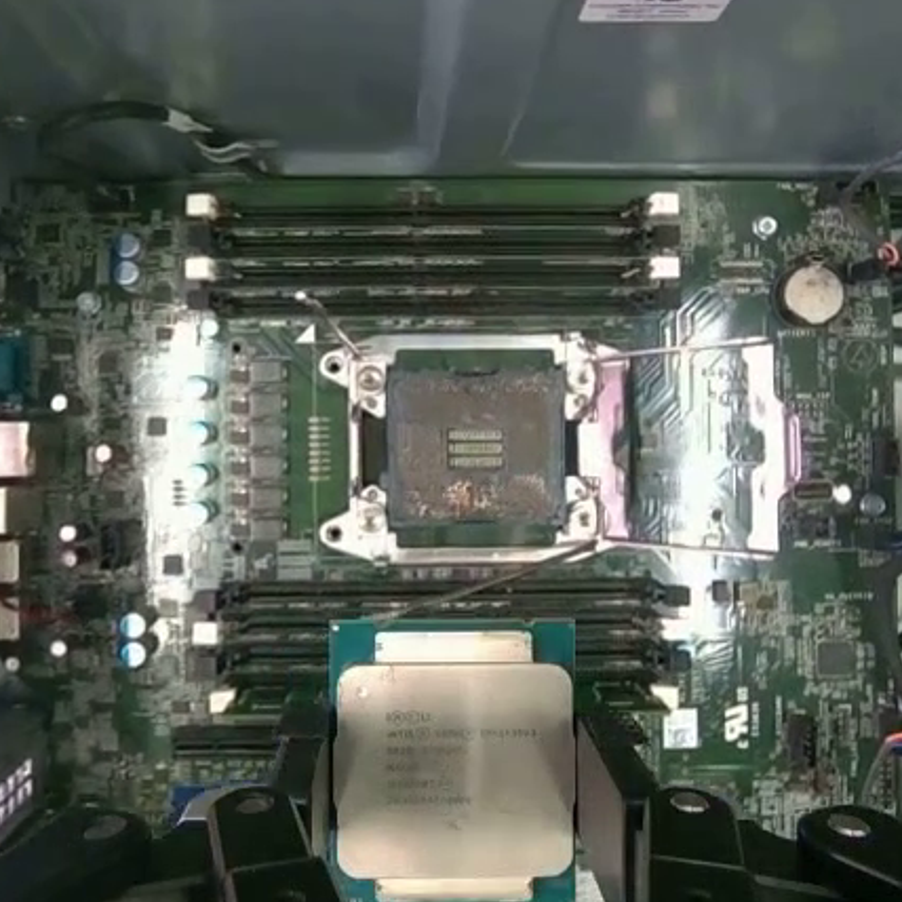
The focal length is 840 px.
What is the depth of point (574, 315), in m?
0.281
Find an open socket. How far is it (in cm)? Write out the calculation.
Pixel: (477, 445)
Endpoints: (472, 336), (472, 561)
Apparent size = 561 − 336 = 225 px
True size ≈ 7.5 cm
Distance from the camera = focal length × true size / apparent size = 840 × 7.5 / 225 = 28.0 cm
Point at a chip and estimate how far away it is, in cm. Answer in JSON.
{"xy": [456, 776], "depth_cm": 14.4}
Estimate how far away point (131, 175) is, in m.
0.278
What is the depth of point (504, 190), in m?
0.282
